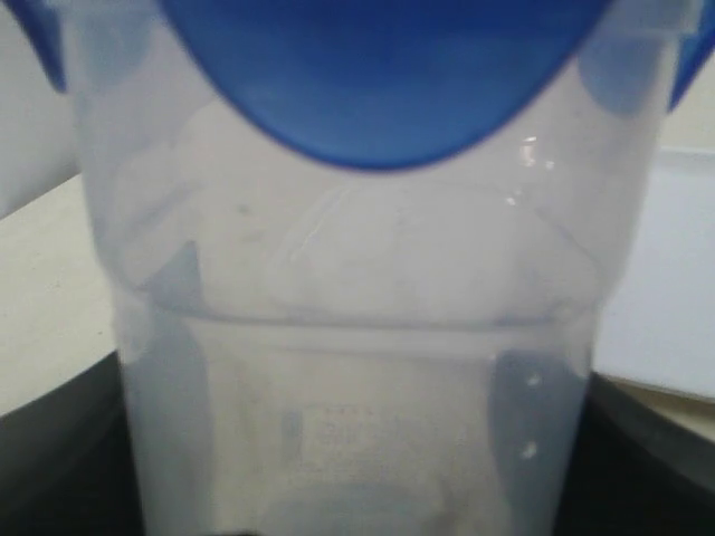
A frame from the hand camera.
Input: Compared with the spot at 627,373, is the spot at 54,258 farther from the camera? Yes or no?
Output: Yes
Input: How far is the spot at 18,218 from me, looking through this camera?
Output: 402 millimetres
Input: Depth to the spot at 43,149, please.
Output: 425 millimetres
Input: Is the spot at 89,202 nearer to the point the photo was taken from than the spot at 667,360? Yes or no?
Output: No
Input: Say the depth of the spot at 55,184.
Output: 439 millimetres
Input: Distance of the spot at 54,258 relative to the spot at 627,373?
Output: 327 millimetres
